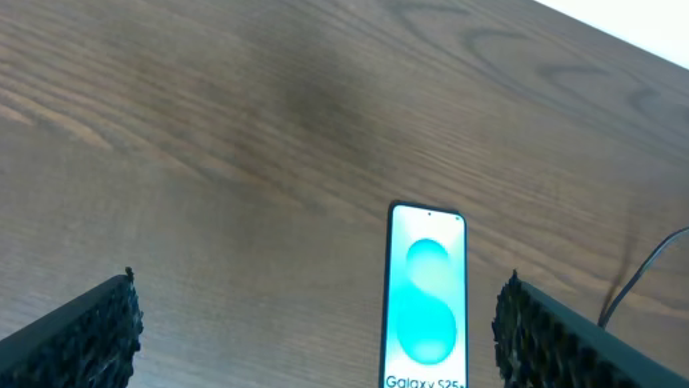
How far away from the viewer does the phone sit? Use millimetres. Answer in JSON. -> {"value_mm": 360}
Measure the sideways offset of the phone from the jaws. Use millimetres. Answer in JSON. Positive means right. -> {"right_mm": 85}
